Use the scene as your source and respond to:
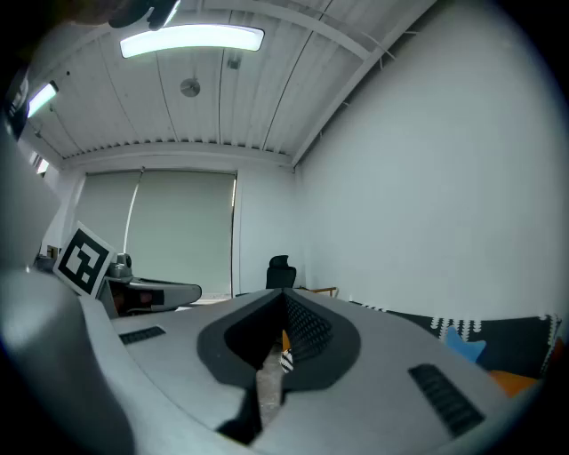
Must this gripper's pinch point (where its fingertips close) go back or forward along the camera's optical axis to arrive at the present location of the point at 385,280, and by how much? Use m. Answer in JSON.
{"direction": "forward", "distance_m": 0.736}

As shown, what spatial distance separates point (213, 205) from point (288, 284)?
1.560m

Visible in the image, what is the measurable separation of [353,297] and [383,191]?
969 mm

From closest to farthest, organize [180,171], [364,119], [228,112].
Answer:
1. [364,119]
2. [228,112]
3. [180,171]

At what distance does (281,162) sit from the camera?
7.343 feet

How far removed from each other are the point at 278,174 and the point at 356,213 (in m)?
1.537

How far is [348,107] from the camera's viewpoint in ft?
3.823

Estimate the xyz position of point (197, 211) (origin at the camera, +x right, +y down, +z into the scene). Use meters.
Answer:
(-1.298, -0.207, 1.805)

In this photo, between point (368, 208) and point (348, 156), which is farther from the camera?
point (348, 156)

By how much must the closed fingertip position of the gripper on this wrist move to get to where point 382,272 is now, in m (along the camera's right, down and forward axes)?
(0.760, 0.306, 0.768)

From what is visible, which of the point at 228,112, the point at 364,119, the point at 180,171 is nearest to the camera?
the point at 364,119

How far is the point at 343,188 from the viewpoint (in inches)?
52.17

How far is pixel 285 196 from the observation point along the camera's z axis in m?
2.159

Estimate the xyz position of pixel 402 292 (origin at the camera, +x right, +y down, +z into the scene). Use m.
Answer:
(0.811, 0.464, 0.698)

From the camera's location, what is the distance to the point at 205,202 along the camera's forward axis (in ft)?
6.171

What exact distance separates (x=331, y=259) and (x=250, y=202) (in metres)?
1.360

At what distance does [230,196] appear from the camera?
2036 millimetres

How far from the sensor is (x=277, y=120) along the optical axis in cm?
158.8

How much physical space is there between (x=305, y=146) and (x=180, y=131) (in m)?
1.951

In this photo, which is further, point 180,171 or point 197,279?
point 180,171

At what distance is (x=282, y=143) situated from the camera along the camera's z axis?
2034 mm

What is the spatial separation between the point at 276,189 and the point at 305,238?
0.905 metres

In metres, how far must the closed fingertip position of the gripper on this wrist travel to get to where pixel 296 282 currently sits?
1.898

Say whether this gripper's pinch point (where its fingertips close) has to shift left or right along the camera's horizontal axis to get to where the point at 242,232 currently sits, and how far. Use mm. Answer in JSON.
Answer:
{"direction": "left", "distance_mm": 575}

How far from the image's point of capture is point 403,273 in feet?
2.370

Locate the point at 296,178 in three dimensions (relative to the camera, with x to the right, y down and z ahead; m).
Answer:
(0.205, -0.836, 2.281)

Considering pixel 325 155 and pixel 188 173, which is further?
pixel 188 173
